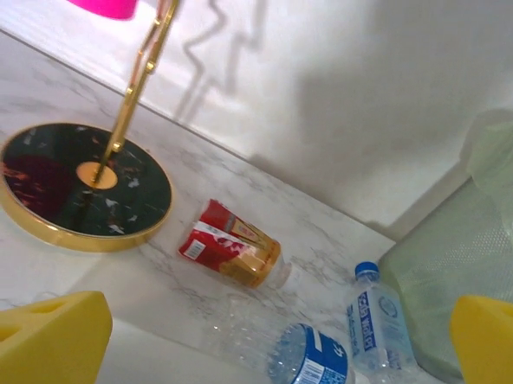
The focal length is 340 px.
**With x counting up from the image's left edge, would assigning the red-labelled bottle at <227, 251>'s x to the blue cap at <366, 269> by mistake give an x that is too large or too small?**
too small

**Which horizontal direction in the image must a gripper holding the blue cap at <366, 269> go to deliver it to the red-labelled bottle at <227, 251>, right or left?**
left

